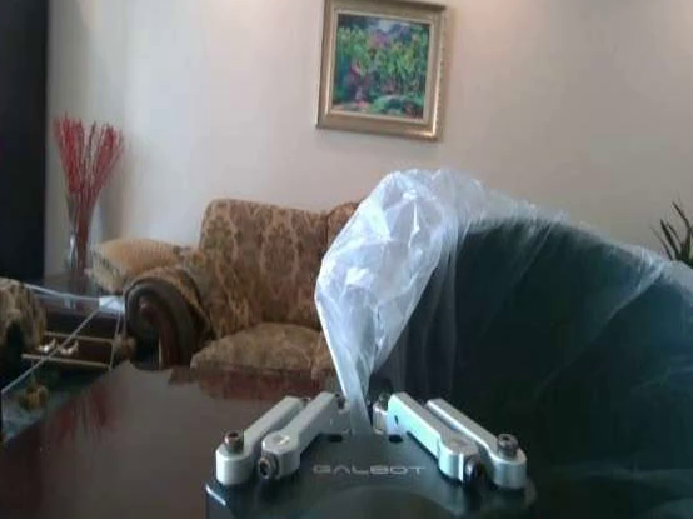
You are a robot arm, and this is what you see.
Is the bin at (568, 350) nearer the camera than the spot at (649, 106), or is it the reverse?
The bin at (568, 350)
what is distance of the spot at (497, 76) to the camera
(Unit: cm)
266 cm
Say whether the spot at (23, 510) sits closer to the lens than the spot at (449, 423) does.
Nope
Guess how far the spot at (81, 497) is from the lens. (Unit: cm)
74 cm
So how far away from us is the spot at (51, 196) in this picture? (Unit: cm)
263 cm
